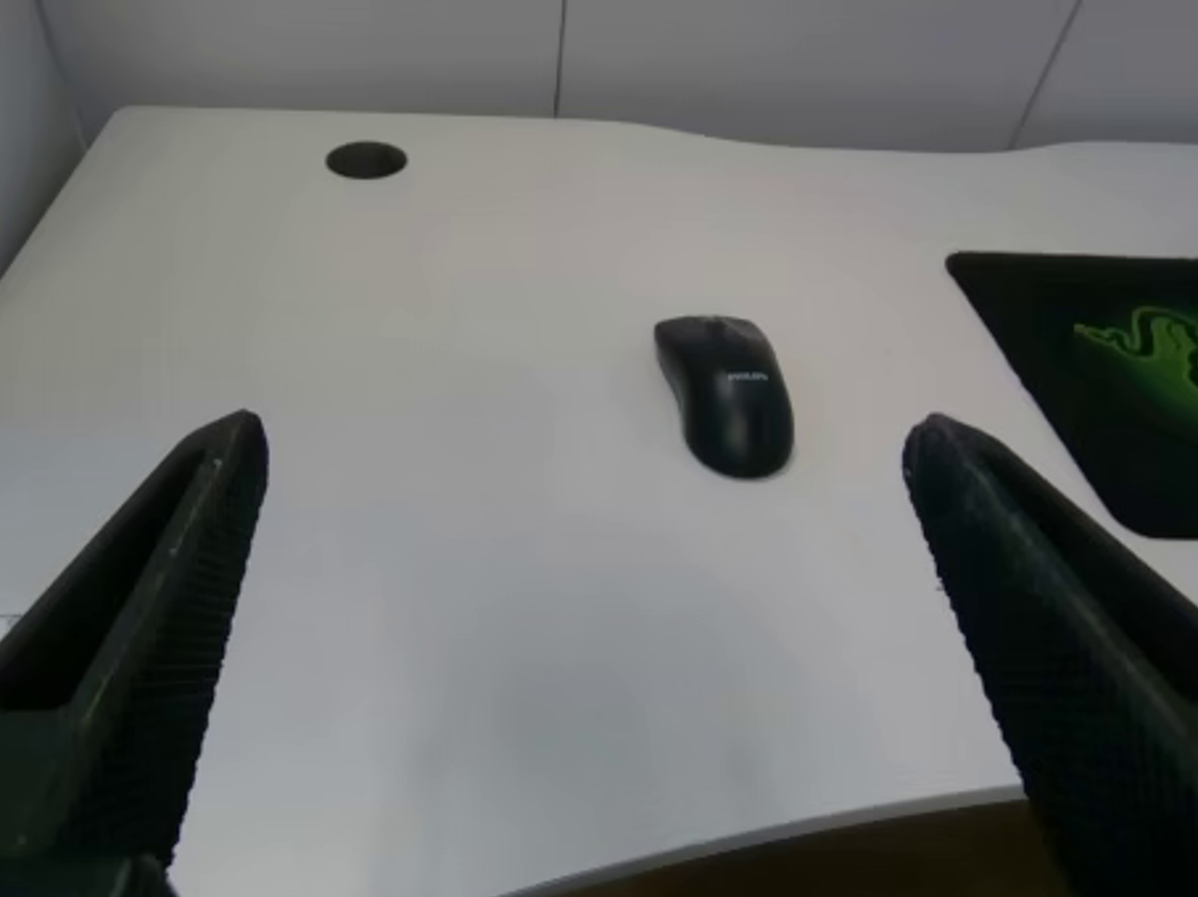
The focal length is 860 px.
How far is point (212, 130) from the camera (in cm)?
64.7
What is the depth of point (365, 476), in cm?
40.4
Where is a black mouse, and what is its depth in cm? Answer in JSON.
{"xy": [721, 368], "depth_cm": 42.1}
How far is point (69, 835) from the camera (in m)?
0.067
